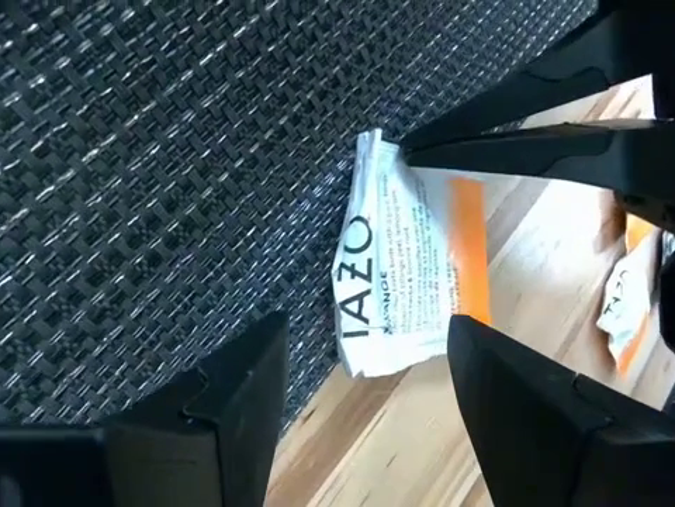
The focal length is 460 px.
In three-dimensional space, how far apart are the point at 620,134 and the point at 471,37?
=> Roughly 0.06m
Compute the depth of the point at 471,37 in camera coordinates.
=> Roughly 0.15m
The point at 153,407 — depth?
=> Roughly 0.06m
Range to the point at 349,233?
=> Roughly 0.12m
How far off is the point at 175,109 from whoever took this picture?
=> Roughly 0.09m
